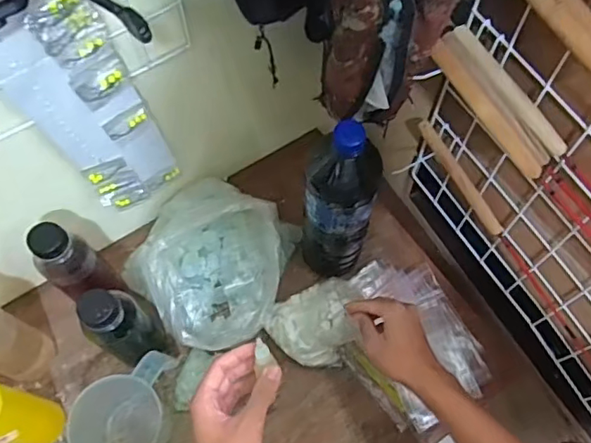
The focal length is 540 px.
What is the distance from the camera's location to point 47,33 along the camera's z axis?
0.457 m

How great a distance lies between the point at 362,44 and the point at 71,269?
424mm

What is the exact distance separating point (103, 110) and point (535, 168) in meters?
0.434

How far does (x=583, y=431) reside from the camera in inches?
29.84

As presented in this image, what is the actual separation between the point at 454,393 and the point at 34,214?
20.74 inches

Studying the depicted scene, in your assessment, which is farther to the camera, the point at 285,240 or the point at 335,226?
the point at 285,240

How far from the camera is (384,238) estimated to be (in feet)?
2.658

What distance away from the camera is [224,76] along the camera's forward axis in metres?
0.671

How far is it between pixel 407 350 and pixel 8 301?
0.552 metres

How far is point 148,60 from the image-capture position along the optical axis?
585 millimetres

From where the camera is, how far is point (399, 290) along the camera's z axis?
0.756 m

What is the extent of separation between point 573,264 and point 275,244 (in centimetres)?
37.1

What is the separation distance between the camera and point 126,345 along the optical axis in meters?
0.631

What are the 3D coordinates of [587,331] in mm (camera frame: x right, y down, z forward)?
(363, 137, 639)

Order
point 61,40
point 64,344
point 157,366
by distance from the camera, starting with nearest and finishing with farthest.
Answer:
point 61,40 < point 157,366 < point 64,344

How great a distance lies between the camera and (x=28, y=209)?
0.662 meters

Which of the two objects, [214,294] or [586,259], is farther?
[214,294]

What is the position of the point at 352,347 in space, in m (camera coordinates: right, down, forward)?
(0.080, 0.175, 0.732)

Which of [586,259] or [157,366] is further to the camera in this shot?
[157,366]

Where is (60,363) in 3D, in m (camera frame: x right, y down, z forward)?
(-0.309, 0.191, 0.730)

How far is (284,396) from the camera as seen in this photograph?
0.713 metres

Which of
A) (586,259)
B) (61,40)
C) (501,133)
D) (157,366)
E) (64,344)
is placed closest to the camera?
(61,40)

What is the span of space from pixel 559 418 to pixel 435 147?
46.2 centimetres
